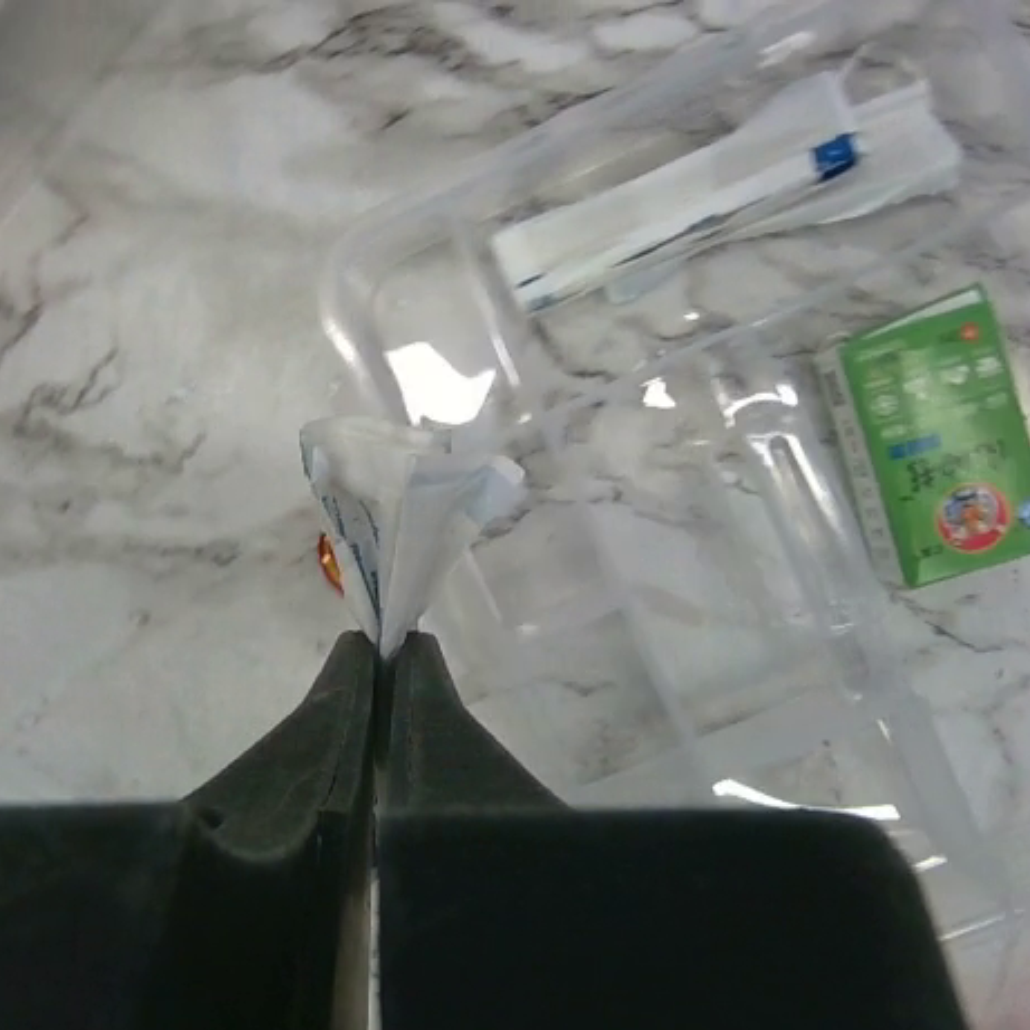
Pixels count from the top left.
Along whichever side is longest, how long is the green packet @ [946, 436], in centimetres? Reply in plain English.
I'd guess 5.8 cm.
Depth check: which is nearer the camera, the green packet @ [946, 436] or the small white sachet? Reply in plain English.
The nearer one is the small white sachet.
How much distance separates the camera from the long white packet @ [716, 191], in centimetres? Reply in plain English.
Roughly 19.4 cm from the viewpoint.
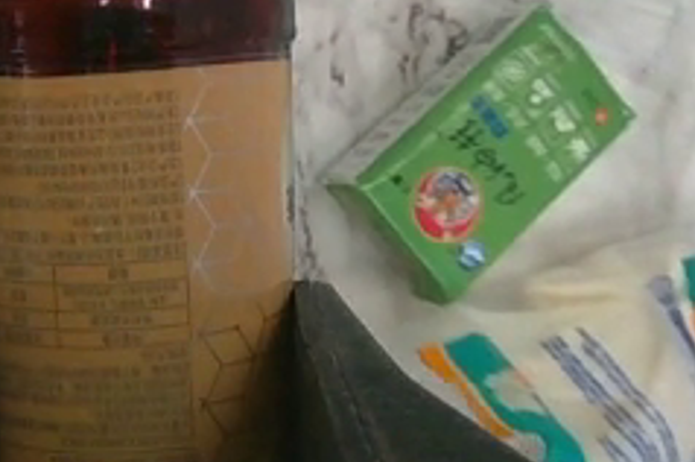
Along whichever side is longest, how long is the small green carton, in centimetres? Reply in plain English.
I'd guess 5.8 cm.
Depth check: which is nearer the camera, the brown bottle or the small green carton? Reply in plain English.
The nearer one is the brown bottle.
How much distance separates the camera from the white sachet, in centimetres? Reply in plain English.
Roughly 22.1 cm from the viewpoint.
